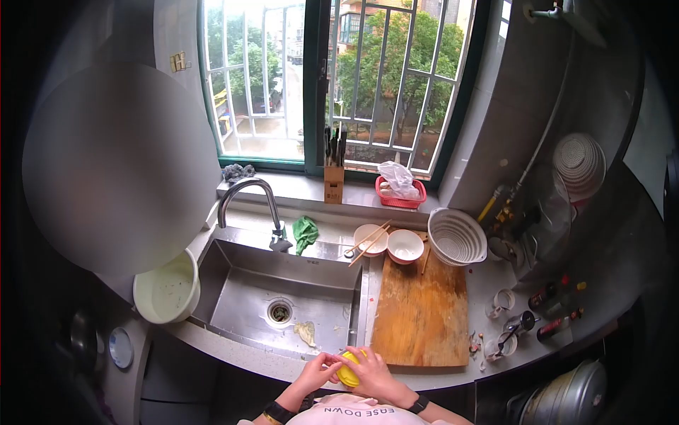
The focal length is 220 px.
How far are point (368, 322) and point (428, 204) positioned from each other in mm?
539

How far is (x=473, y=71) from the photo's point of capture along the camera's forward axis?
1.814 ft

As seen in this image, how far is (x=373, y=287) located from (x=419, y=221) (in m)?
0.311

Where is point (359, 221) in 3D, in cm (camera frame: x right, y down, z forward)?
(3.8, 6.6, 88.1)

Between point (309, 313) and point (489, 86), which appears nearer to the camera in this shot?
point (489, 86)

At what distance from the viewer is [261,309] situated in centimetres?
79.7

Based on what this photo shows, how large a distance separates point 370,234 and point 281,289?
0.467 m

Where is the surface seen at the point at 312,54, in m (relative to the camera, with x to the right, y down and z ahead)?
(-0.123, -0.489, 0.575)

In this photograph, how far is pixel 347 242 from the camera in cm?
82.6

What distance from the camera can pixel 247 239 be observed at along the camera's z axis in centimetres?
77.3

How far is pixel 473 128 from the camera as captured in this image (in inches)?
24.21

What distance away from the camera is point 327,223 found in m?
0.896

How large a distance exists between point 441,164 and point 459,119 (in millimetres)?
208

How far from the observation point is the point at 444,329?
0.550 metres

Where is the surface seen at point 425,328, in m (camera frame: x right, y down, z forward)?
(0.230, 0.375, 0.557)

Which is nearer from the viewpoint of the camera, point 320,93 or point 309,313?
point 320,93

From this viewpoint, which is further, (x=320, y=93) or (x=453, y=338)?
(x=320, y=93)

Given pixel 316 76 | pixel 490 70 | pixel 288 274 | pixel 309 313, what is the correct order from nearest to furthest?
1. pixel 490 70
2. pixel 316 76
3. pixel 309 313
4. pixel 288 274

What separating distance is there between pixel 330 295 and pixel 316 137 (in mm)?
656

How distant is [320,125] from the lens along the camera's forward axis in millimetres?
808

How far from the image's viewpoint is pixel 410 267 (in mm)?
720

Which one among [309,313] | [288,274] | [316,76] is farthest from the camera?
[288,274]

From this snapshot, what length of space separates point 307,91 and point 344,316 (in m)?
0.873
